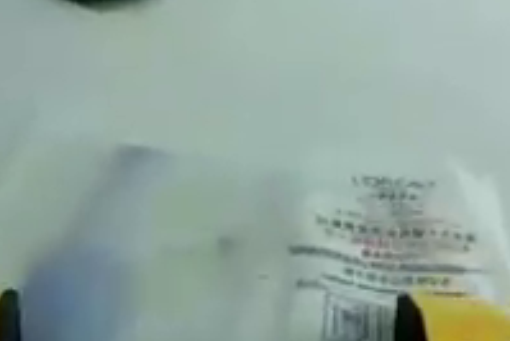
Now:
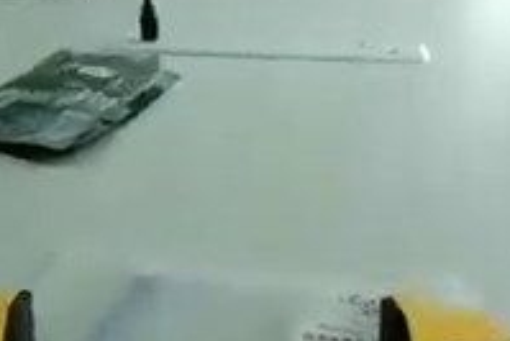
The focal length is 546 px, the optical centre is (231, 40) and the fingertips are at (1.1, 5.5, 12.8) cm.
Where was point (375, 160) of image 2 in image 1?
[445, 62]
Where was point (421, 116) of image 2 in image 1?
[509, 26]
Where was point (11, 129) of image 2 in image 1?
out of view
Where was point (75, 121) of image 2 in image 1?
out of view
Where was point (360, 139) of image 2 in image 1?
[436, 36]
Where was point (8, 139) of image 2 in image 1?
out of view
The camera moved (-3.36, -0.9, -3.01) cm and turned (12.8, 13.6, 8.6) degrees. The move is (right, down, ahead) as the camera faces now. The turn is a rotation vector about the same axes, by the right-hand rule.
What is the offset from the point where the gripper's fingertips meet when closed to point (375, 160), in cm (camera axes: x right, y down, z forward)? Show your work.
Match in image 1: (445, 62)
Lens distortion: large, but it has little effect on this depth
Corrected for the turn = (445, 62) rotated by (-12.8, -13.6, -8.6) degrees = (319, 160)
Shift in x = 319 - 375 = -56 px
Pixels from centre = 319 - 231 = 88 px
Depth = (focal length * move right - pixels from centre * move ahead) / shift = (546 * (-3.36) - 88 * (-3.01)) / (-56) = (-1834.56 - (-264.88)) / (-56) = -1569.68 / (-56) = 28.0 cm
Right of the camera: about 7.7 cm
Down from the camera: about 6.4 cm
Offset = (right, down, depth) - fingertips = (7.7, 6.4, 28.0) - (1.1, 5.5, 12.8) = (6.6, 0.9, 15.2) cm
Is that point where the fingertips would close? no
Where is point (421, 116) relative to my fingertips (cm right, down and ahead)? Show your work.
Match in image 1: (509, 26)
Lens distortion: too large to triangulate
Estimated depth: about 33.1 cm
Right of the camera: about 12.1 cm
Down from the camera: about 4.8 cm
Offset = (right, down, depth) - fingertips = (12.1, 4.8, 33.1) - (1.1, 5.5, 12.8) = (11.0, -0.7, 20.3) cm
Is that point where the fingertips would close? no
